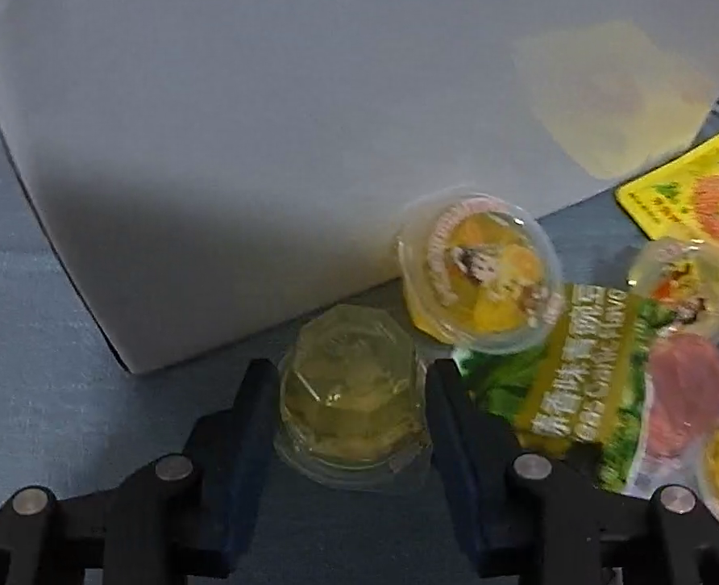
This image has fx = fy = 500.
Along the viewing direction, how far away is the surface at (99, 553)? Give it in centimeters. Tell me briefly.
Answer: The z-distance from the camera to the surface at (99, 553) is 6.8 cm.
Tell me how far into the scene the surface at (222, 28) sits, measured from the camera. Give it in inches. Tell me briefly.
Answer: The depth of the surface at (222, 28) is 2.3 in.
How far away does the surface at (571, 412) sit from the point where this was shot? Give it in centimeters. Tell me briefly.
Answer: The camera sees the surface at (571, 412) at a depth of 11.5 cm.
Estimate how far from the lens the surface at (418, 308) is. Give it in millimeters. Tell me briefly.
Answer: In this image, the depth of the surface at (418, 308) is roughly 120 mm.
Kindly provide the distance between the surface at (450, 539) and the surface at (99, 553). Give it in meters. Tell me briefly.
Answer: Between the surface at (450, 539) and the surface at (99, 553), the distance is 0.086 m.
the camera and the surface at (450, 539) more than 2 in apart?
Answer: yes
